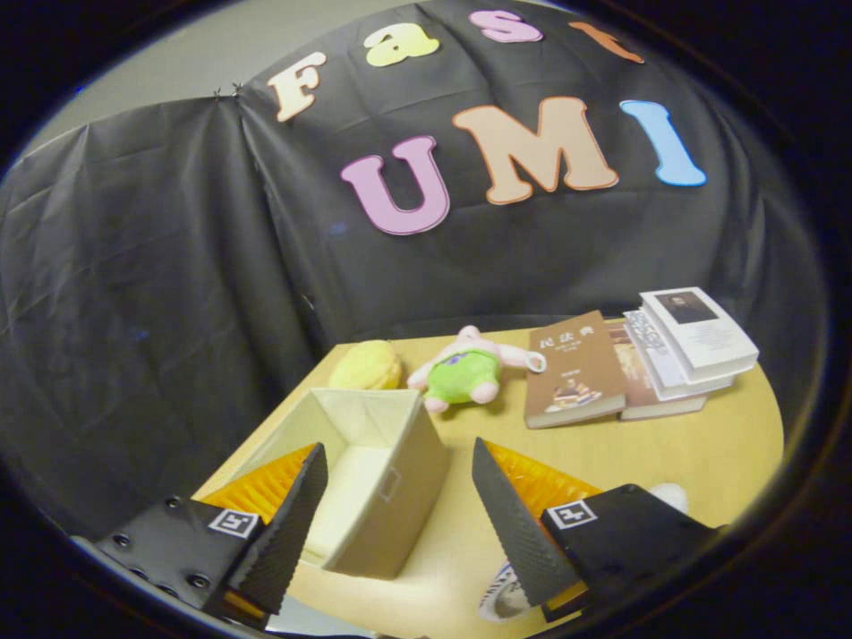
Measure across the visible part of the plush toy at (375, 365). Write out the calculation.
True size ≈ 14.0 cm
Edge pixels: (336, 365), (400, 365)
Size in the image = 400 - 336 = 64 px
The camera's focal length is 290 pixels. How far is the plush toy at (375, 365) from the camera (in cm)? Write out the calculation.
Depth = focal length · true size / size in the image = 290 · 14.0 / 64 = 63.4 cm
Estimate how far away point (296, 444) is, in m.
0.38
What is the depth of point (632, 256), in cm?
57.3
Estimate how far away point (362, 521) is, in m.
0.20
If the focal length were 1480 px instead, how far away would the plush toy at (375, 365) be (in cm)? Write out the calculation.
Depth = focal length · true size / size in the image = 1480 · 14.0 / 64 = 323.8 cm
